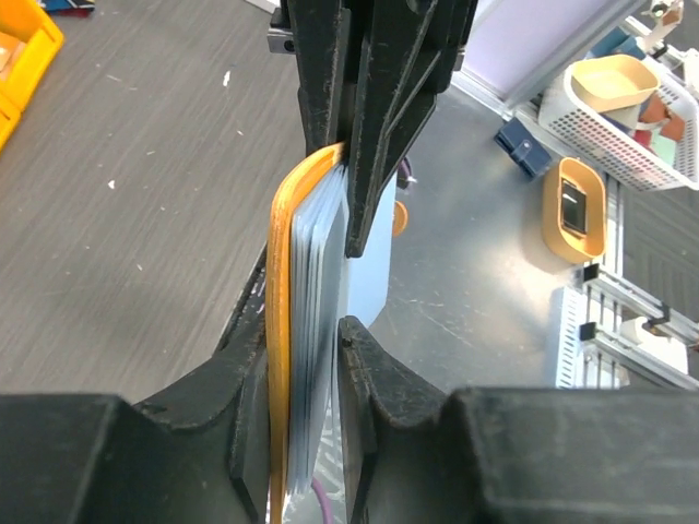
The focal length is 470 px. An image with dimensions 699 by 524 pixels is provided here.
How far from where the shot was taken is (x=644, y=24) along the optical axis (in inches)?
46.98

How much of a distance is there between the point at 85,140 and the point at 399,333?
45.1cm

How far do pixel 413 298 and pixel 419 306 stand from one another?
0.046 feet

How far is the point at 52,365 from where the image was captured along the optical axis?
0.434 meters

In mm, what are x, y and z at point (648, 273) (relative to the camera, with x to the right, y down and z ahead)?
(1504, 58, 2489)

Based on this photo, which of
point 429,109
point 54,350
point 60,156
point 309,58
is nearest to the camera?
point 309,58

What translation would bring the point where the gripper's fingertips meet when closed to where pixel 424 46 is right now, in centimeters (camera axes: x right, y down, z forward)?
(4.0, -9.4, 1.9)

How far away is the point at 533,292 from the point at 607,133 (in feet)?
1.141

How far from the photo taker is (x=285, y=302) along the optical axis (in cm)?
10.9

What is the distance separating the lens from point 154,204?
0.538 m

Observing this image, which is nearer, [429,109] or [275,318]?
[275,318]

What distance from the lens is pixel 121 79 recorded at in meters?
0.575

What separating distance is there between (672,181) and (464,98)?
0.424 m

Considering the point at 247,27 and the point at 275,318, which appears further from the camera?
the point at 247,27

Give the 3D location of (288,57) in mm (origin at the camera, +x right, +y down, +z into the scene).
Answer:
(-94, -313, 716)

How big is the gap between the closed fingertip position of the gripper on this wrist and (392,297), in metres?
0.497

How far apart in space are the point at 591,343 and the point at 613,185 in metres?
0.374

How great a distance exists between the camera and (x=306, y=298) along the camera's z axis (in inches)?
4.45

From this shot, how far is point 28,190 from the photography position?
479mm

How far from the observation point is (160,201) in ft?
1.780

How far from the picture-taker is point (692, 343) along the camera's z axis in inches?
35.00

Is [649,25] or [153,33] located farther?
[649,25]

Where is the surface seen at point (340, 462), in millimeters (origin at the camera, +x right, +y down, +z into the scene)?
(-11, 224, 525)

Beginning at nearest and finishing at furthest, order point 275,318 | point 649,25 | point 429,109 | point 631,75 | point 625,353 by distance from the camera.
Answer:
point 275,318 → point 429,109 → point 625,353 → point 631,75 → point 649,25

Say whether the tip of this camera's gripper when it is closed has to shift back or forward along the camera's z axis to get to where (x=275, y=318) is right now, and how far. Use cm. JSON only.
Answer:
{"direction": "back", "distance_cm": 4.2}

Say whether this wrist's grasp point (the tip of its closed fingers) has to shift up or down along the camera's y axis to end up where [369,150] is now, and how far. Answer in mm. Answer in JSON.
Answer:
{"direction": "up", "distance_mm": 53}

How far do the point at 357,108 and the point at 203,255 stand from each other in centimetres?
43.7
